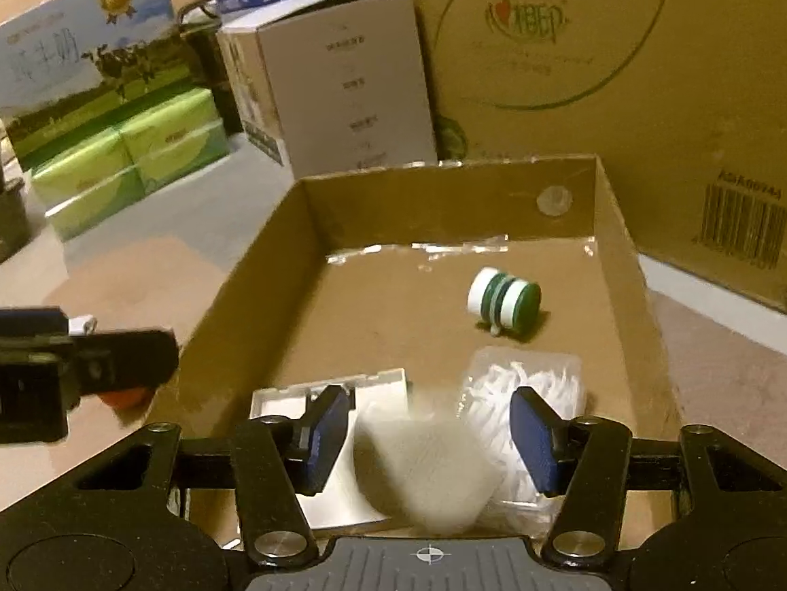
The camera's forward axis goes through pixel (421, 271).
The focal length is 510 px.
Q1. Locate the small bottle in 3D relative to the camera. Output x, y, z in cm, where the axes are x right, y up, z forward.
A1. (4.2, -1.3, 27.7)

